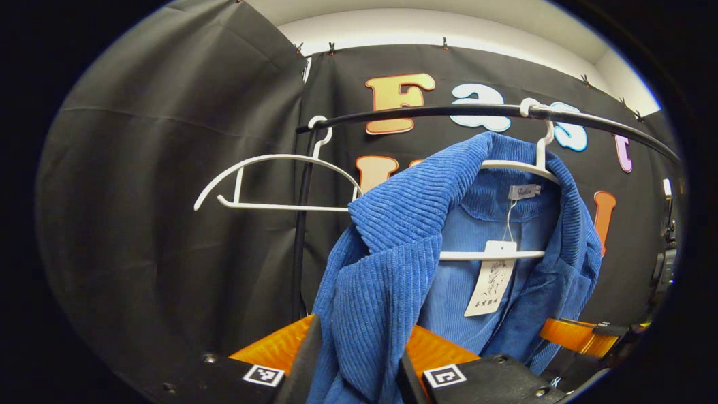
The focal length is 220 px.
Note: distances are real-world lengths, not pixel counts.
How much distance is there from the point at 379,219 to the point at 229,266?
2.106 ft

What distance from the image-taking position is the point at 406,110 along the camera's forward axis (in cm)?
26.3

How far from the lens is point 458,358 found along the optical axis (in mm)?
69

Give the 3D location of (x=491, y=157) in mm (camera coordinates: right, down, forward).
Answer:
(114, -45, 159)

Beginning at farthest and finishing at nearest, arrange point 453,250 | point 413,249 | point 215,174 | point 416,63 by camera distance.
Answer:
1. point 416,63
2. point 215,174
3. point 453,250
4. point 413,249

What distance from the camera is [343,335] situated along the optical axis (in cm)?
10.4

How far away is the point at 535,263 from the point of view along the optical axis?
17.4cm

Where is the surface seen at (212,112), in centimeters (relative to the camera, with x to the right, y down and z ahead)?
(-40.9, -29.2, 46.3)

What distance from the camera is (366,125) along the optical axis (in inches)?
29.92

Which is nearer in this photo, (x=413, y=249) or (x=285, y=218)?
(x=413, y=249)

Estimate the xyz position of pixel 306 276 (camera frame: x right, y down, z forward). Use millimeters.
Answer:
(-226, 362, 872)

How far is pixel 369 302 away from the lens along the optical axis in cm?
10.3

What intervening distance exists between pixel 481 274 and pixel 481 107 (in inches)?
8.04

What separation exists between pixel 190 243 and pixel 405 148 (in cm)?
73.8

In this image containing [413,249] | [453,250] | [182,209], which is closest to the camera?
[413,249]

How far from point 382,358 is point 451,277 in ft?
0.32

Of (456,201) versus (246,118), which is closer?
(456,201)

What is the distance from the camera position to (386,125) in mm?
734

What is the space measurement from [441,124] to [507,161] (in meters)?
0.60

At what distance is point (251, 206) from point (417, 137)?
0.60 m

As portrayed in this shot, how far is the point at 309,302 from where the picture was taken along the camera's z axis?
87.4cm

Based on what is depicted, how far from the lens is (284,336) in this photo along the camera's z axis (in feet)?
0.32

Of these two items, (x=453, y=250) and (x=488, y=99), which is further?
(x=488, y=99)
